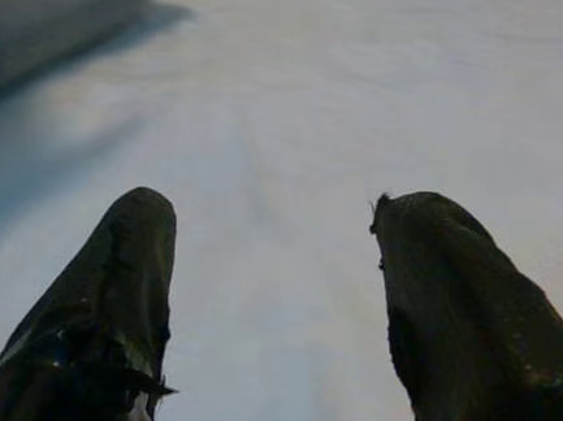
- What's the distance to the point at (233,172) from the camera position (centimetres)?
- Roughly 35.7 centimetres.
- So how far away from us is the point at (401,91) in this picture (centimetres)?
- 41.3 centimetres, roughly.
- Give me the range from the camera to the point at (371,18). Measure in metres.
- Around 0.502 metres.
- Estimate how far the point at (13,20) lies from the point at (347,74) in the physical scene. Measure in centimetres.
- Estimated: 26.6 centimetres.
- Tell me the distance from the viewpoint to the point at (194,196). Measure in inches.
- Close to 13.5 inches.
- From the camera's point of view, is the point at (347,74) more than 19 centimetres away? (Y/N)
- Y
